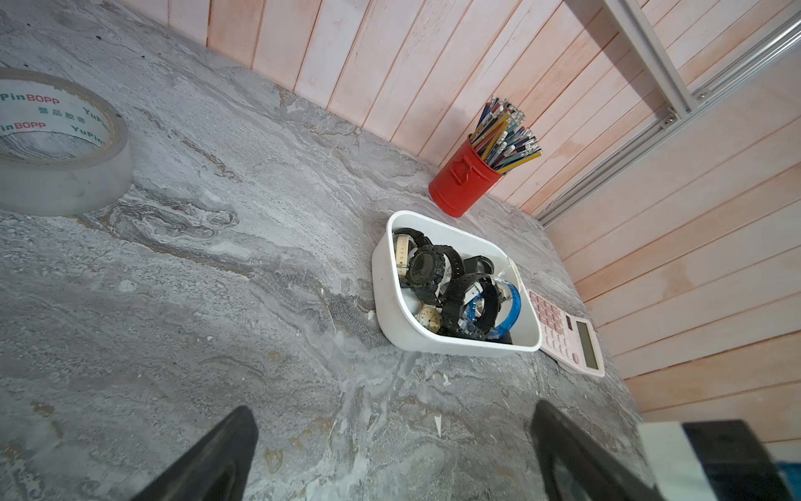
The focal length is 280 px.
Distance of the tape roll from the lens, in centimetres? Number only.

20.0

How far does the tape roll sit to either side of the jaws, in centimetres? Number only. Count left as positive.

23.4

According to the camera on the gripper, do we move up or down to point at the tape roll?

up

